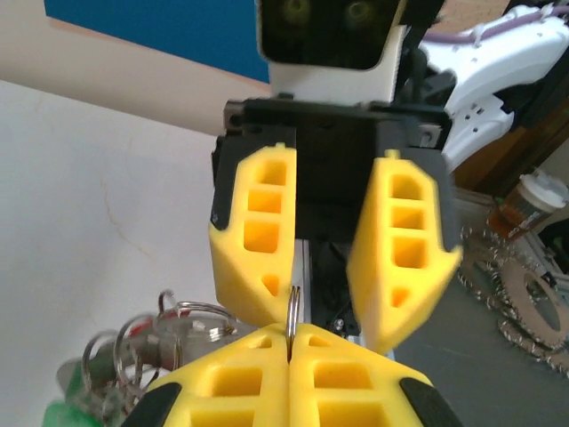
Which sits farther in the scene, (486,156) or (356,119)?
(486,156)

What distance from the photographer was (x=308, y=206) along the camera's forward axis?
0.163 m

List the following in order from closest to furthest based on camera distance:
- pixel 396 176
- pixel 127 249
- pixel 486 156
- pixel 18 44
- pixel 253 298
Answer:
pixel 253 298, pixel 396 176, pixel 127 249, pixel 18 44, pixel 486 156

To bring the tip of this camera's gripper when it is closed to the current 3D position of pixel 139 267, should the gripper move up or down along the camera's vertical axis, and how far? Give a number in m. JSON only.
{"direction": "down", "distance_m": 0.037}

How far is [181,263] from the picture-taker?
0.481 meters

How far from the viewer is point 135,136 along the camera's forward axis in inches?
24.94

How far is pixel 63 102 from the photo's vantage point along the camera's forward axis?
63.9 centimetres

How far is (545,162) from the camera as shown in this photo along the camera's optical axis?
3.284ft

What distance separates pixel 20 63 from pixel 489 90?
765mm

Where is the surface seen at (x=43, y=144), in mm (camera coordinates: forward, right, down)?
(556, -389, -110)

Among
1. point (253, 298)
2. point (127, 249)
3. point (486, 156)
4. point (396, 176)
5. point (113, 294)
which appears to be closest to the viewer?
point (253, 298)

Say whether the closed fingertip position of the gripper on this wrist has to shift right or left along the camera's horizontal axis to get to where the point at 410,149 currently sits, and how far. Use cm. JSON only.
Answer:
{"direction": "right", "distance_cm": 4.4}

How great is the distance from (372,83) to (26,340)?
0.422 meters

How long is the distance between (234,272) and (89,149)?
584 millimetres

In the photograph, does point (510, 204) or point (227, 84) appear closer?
point (227, 84)

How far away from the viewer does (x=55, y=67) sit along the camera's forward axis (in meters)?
0.642

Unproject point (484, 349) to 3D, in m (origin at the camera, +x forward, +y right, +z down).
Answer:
(0.536, 0.308, 0.211)

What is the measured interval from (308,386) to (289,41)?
0.108 m

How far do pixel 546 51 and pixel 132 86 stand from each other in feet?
2.108

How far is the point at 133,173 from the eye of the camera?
1.874 feet

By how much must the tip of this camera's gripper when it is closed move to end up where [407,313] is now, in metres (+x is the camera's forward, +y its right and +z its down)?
(0.003, 0.033, -0.007)

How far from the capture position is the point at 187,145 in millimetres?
659

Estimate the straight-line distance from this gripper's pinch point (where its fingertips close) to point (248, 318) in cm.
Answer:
1.6

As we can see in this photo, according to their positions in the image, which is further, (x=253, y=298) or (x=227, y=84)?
(x=227, y=84)

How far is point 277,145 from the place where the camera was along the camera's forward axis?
12.7cm

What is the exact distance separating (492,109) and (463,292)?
35.0 centimetres

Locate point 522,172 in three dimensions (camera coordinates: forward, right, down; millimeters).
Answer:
(1013, 694, -119)
